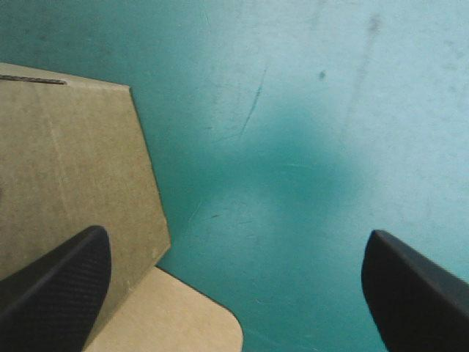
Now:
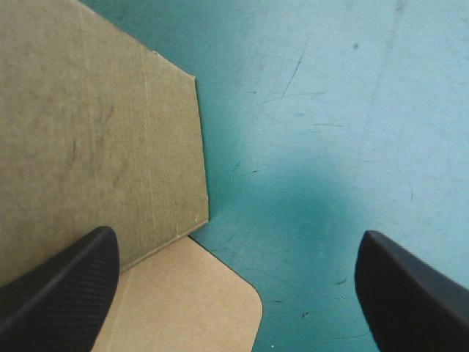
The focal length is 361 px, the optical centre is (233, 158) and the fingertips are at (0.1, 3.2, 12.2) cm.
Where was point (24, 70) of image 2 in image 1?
out of view
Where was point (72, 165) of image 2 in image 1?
out of view
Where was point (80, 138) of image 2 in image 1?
out of view
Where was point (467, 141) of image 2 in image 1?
[449, 184]
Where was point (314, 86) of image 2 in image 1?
[277, 121]
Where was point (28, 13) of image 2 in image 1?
out of view
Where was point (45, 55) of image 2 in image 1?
out of view
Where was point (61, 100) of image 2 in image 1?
out of view
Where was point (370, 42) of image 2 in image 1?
[339, 70]
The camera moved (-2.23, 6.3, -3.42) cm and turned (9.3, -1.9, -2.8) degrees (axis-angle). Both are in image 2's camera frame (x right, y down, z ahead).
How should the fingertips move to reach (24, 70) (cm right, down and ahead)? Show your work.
In image 1: out of view, so can't triangulate
Depth by eye ≈ 10.3 cm
Right of the camera = (x - centre x) · depth / focal length = (24 - 233) · 10.3 / 361 = -6.0 cm
Down from the camera = (y - centre y) · depth / focal length = (70 - 158) · 10.3 / 361 = -2.5 cm
From the fingertips = (right, down, depth) - fingertips = (-6.0, -2.5, 10.3) - (0.1, 3.2, 12.2) = (-6.1, -5.7, -1.9) cm
Between the fingers? no
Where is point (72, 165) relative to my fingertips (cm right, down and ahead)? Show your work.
In image 1: out of view, so can't triangulate
Depth by eye ≈ 11.9 cm
Right of the camera = (x - centre x) · depth / focal length = (72 - 233) · 11.9 / 361 = -5.3 cm
Down from the camera = (y - centre y) · depth / focal length = (165 - 158) · 11.9 / 361 = 0.2 cm
From the fingertips = (right, down, depth) - fingertips = (-5.3, 0.2, 11.9) - (0.1, 3.2, 12.2) = (-5.4, -3.0, -0.3) cm
Between the fingers? no
